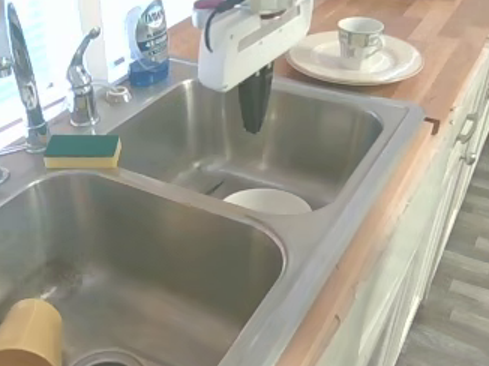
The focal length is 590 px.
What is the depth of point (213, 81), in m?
0.65
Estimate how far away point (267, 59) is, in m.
0.71
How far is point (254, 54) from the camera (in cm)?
68.1
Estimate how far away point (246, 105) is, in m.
0.75
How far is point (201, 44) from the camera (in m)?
0.64
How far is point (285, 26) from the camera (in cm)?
71.8
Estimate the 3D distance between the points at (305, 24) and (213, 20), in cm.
18.7
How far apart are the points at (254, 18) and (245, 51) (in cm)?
3.7
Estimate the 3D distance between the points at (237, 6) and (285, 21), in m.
0.10
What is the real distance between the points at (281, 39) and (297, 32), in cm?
4.1
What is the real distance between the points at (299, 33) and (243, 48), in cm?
12.9
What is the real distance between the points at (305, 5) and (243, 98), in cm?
13.7
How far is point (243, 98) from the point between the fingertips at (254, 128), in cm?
5.2
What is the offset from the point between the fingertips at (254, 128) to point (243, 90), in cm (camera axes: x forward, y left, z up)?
-4.3, 1.8, 4.3
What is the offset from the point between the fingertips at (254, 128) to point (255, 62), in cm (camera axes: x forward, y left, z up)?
-9.4, 0.8, 6.9
